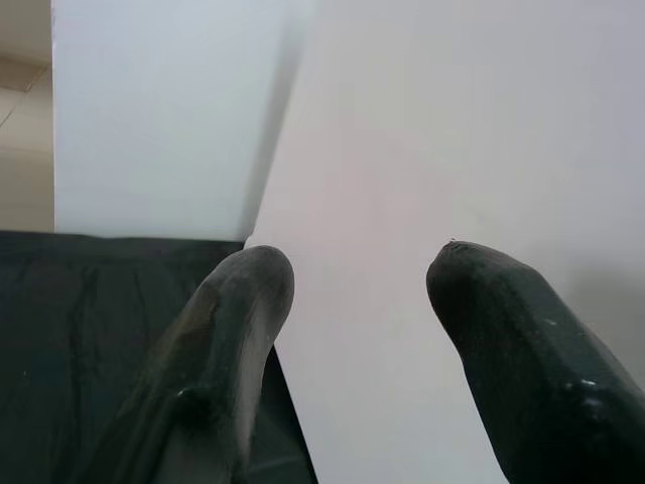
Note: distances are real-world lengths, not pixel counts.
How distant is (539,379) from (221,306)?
0.163 feet

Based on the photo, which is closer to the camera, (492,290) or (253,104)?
(492,290)

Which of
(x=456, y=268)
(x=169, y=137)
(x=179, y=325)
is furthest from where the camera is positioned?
(x=169, y=137)

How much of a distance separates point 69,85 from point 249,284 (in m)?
0.421

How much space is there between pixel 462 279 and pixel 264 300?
4.0cm

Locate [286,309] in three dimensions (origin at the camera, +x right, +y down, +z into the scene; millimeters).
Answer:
(-10, 16, 100)

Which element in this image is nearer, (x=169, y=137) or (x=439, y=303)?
(x=439, y=303)

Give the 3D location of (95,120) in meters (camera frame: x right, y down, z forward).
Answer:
(-0.239, -0.123, 0.414)

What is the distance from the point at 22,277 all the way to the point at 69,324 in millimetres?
80

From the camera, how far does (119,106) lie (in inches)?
16.35

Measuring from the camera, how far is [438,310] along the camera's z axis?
0.098 m

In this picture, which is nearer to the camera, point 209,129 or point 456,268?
point 456,268

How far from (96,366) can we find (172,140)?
247 millimetres

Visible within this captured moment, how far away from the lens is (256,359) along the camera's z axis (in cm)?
7.2

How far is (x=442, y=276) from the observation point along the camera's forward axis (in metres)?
0.093

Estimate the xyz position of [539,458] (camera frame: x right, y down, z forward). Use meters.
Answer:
(0.031, 0.033, 0.062)

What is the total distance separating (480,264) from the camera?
8.0 centimetres

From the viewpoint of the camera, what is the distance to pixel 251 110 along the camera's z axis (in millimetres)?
468

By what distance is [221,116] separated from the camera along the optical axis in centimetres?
46.0

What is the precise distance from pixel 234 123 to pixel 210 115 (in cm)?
2.8

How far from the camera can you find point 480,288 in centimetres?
7.6

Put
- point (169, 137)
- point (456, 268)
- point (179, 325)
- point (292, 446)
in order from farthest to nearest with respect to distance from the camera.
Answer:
point (169, 137), point (292, 446), point (456, 268), point (179, 325)

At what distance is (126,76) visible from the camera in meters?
0.402
